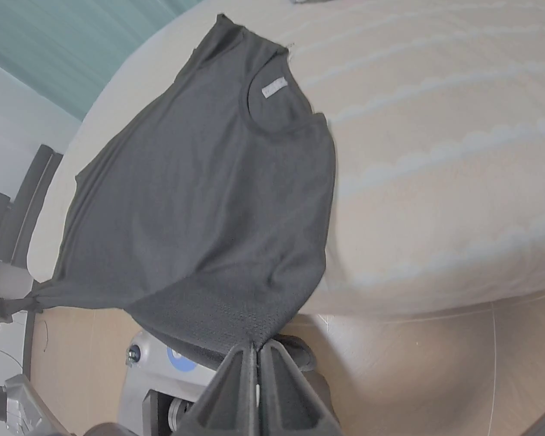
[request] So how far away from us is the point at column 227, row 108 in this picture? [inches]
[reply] The camera is 10.6 inches from the point at column 227, row 108.
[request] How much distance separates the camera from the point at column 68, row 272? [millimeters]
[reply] That's 346 millimeters.
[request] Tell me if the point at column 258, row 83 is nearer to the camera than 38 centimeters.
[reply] Yes
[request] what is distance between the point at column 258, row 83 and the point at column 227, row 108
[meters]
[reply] About 0.058 meters, straight-line.
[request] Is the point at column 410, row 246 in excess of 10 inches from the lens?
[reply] No
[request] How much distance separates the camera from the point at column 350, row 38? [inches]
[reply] About 9.7 inches.
